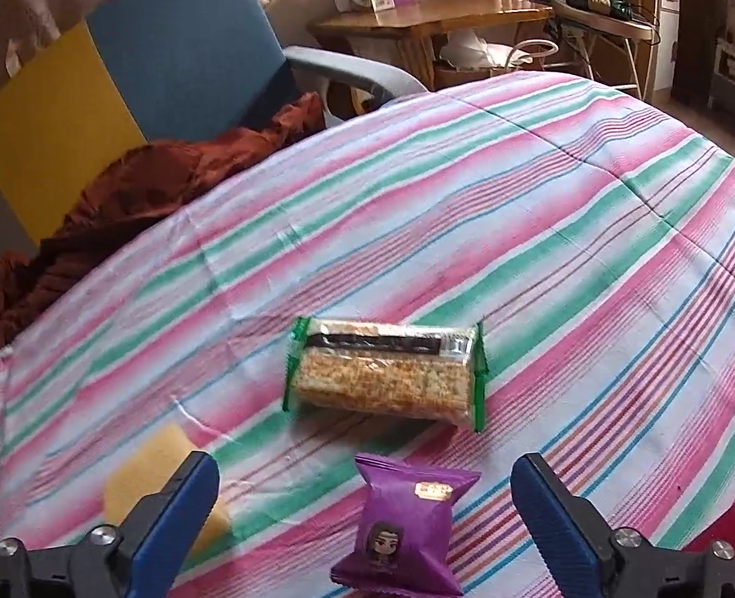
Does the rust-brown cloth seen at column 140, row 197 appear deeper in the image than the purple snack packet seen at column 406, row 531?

Yes.

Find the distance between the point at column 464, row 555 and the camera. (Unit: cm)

13.8 cm.

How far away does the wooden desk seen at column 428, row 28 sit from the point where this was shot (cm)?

66.9 cm.

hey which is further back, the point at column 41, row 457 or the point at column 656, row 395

The point at column 41, row 457.

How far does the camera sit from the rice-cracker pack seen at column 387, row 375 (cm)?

18.5 cm.

